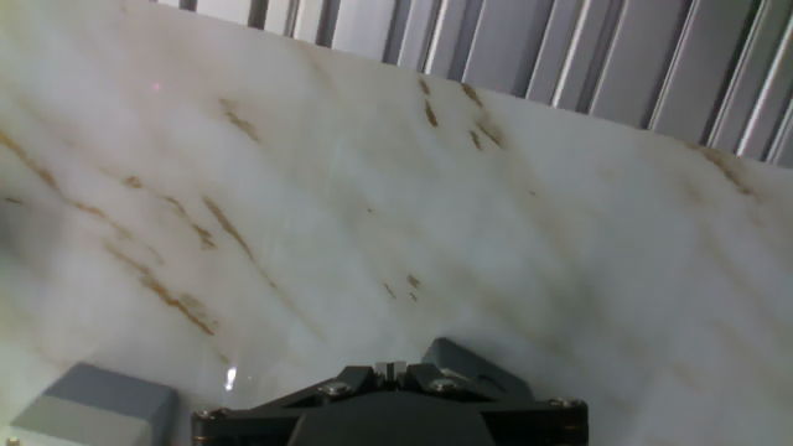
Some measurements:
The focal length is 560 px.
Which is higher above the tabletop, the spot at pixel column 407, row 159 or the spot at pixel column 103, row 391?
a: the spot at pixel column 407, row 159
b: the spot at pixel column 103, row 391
b
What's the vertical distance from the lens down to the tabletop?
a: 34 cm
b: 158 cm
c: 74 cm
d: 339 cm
a
